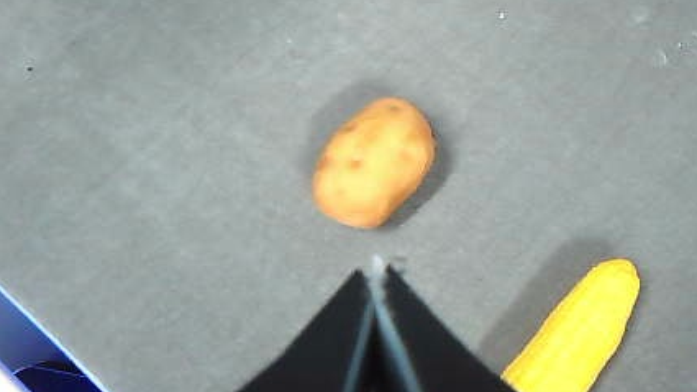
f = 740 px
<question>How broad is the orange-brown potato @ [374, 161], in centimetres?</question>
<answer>6.2 centimetres</answer>
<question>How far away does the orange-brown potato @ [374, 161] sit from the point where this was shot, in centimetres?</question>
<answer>44.7 centimetres</answer>
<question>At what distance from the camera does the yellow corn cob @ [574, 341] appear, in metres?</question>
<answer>0.420 metres</answer>
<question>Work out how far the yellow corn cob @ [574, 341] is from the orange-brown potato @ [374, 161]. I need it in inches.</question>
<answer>6.1 inches</answer>
